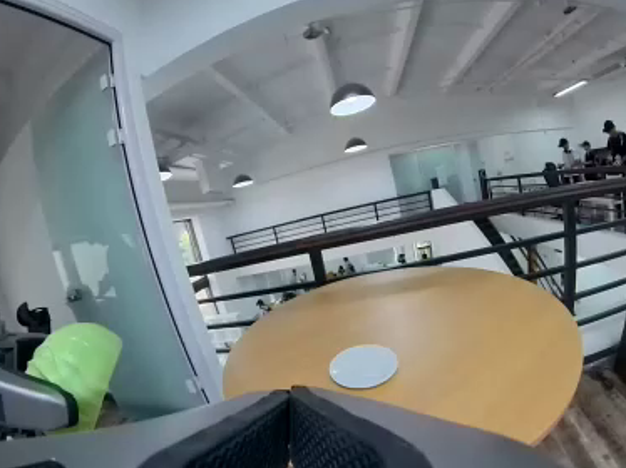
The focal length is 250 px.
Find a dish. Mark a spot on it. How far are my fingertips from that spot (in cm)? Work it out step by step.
Where the fingertips would meet: pixel (279, 378), depth ≈ 10.7 cm
Dish: pixel (362, 365), depth ≈ 52.9 cm
Forward = object depth − fingertip depth = 52.9 − 10.7 = 42.2 cm
Right of the fingertips ≈ 15.7 cm
Down from the fingertips ≈ 18.2 cm
Straight-line distance = √(forward² + right² + down²) = √(42.2² + 15.7² + 18.2²) = 48.6 cm
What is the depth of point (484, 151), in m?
5.366
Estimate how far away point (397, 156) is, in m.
5.927
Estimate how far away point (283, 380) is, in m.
0.562
